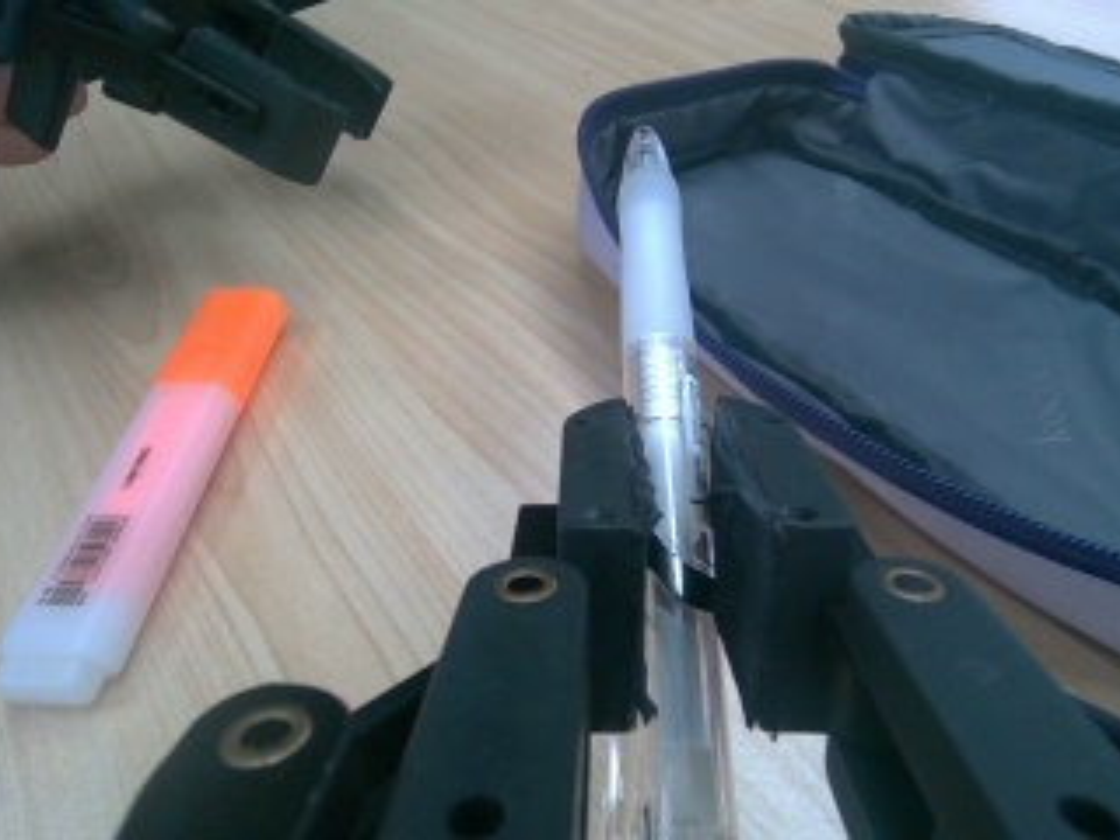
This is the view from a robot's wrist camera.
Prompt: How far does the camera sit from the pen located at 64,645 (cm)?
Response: 15.7 cm

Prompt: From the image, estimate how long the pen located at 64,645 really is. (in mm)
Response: 120 mm

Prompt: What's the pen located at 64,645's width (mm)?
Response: 24 mm

